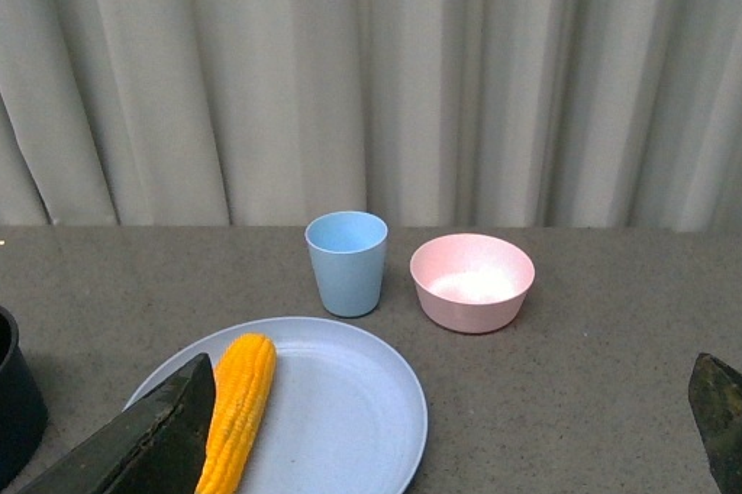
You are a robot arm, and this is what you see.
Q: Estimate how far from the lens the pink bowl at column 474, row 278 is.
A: That's 604 millimeters.
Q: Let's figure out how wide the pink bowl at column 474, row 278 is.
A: Something like 113 millimeters.
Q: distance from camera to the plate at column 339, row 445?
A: It's about 423 millimeters away.
